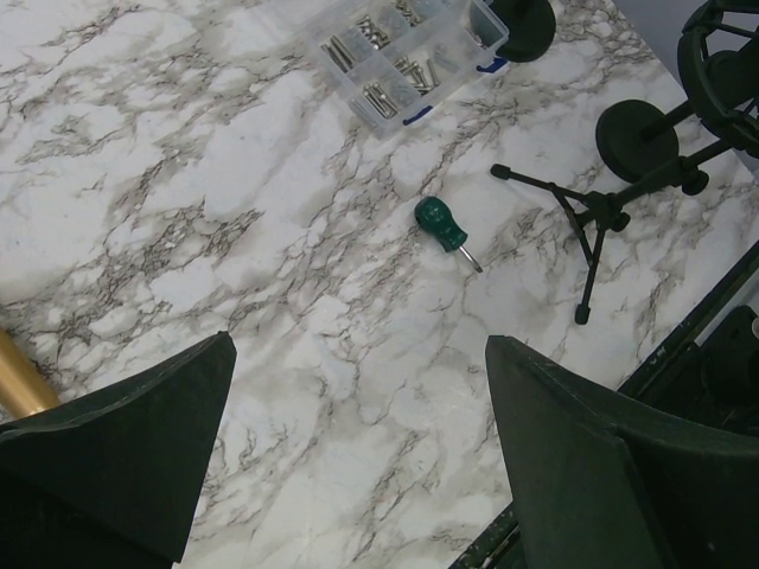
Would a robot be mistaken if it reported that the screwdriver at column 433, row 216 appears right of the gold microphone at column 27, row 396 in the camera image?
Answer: no
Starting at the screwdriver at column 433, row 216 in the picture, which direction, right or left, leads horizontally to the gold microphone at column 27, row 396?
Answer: left
